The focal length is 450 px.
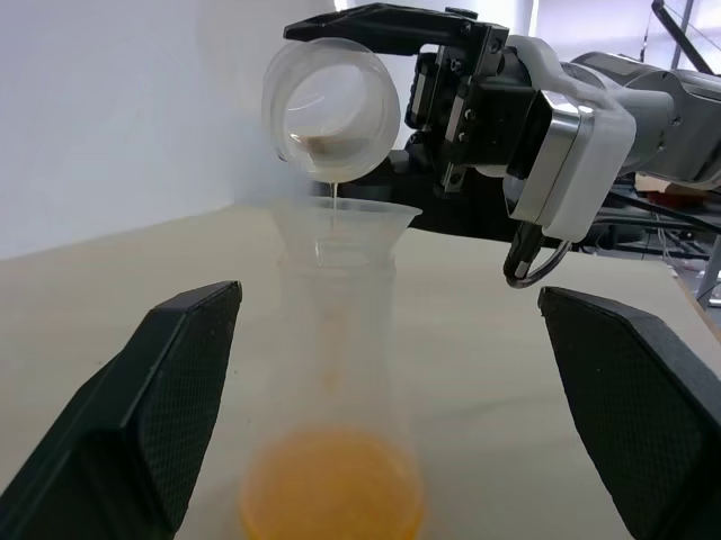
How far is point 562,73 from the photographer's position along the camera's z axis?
0.546 feet

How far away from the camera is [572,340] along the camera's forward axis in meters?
0.088

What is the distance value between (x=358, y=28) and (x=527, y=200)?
9.5cm

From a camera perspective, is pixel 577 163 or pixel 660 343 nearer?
pixel 660 343

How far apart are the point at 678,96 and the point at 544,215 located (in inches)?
4.65

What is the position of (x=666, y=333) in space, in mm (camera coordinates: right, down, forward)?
(49, 10, 70)

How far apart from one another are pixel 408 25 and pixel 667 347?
0.520 ft

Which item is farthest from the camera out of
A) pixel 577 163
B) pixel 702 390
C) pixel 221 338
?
pixel 577 163

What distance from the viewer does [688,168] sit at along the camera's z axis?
23.7cm

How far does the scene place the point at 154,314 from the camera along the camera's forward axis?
7.2cm

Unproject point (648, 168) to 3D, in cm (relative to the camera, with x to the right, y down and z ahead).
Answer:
(15.7, -5.7, 24.0)

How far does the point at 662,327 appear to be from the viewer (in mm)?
72

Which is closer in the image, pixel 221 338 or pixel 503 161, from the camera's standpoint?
pixel 221 338

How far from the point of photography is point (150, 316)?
0.072m

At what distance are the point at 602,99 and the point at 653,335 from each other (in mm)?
115

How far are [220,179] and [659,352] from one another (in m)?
0.803

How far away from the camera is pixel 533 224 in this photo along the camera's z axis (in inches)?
6.88

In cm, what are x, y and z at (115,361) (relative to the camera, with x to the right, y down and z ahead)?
(-3.5, 1.3, 6.3)

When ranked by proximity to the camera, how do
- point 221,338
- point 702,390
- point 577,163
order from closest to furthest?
1. point 702,390
2. point 221,338
3. point 577,163

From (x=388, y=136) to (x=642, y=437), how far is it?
0.484ft

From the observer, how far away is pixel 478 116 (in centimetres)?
17.1

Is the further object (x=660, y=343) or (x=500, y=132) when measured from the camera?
(x=500, y=132)

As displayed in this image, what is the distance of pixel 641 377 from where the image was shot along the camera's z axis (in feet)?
0.221
